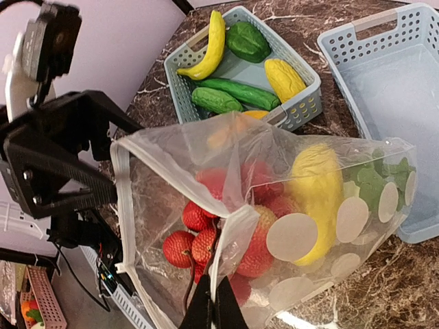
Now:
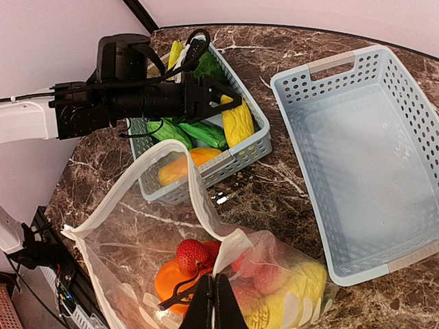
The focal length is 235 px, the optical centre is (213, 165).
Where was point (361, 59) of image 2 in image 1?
[403, 17]
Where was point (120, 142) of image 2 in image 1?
[164, 117]
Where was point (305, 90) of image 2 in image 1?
[352, 50]
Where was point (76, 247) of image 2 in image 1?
[119, 224]
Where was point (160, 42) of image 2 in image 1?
[197, 20]
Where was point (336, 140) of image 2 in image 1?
[387, 99]
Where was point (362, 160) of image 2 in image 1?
[415, 118]
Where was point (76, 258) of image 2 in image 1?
[119, 236]
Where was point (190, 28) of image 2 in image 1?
[227, 5]
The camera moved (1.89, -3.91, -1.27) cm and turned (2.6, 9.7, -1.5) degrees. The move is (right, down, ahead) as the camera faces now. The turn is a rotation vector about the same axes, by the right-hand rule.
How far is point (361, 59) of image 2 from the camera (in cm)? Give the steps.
In image 1: (403, 17)
Lens distortion: too large to triangulate
Depth ≈ 28.9 cm
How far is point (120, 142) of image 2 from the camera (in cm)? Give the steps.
In image 1: (164, 117)
Lens distortion: too large to triangulate
Depth ≈ 53.0 cm
